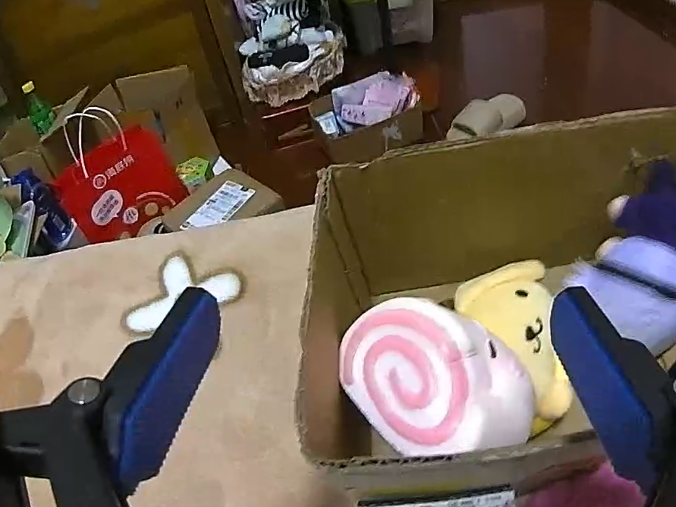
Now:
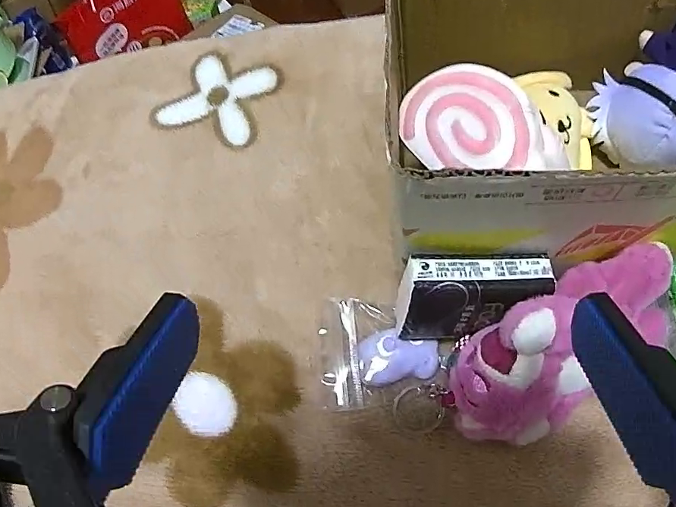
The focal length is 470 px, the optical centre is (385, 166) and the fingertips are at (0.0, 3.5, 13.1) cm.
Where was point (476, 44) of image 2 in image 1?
[431, 247]
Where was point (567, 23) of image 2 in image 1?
[531, 205]
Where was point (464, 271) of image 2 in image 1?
out of view
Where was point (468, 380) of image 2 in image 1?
out of view
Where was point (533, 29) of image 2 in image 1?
[493, 219]
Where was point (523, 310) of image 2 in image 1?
out of view
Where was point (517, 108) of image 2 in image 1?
[454, 353]
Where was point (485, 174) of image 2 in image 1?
[402, 460]
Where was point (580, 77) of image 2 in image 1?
[556, 258]
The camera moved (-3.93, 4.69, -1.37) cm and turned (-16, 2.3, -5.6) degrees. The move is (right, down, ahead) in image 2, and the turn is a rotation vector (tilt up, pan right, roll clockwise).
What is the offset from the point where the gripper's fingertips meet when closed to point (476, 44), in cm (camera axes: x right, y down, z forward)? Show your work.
Same point in image 1: (431, 247)
Lens distortion: small
Without the rotation = (431, 247) rotated by (16, -2.3, 5.6) degrees = (410, 118)
Disparity in y = 118 - 44 = 74 px
Pixels from centre = 118 - 166 = -48 px
Depth = (focal length * move down - pixels from centre * move ahead) / disparity = (470 * 4.69 - (-48) * (-1.37)) / 74 = (2204.3 - 65.76) / 74 = 2138.54 / 74 = 28.9 cm
Right of the camera: about 5.8 cm
Down from the camera: about -7.8 cm
From the fingertips = (right, down, depth) - fingertips = (5.8, -7.8, 28.9) - (0.0, 3.5, 13.1) = (5.8, -11.3, 15.8) cm
Would closing now pinch that exact spot? no
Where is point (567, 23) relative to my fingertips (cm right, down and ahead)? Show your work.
Same point in image 1: (531, 205)
Lens distortion: too large to triangulate
Estimated depth: about 26.2 cm
Right of the camera: about 11.1 cm
Down from the camera: about -8.8 cm
From the fingertips = (right, down, depth) - fingertips = (11.1, -8.8, 26.2) - (0.0, 3.5, 13.1) = (11.1, -12.3, 13.1) cm
Would closing now pinch that exact spot? no
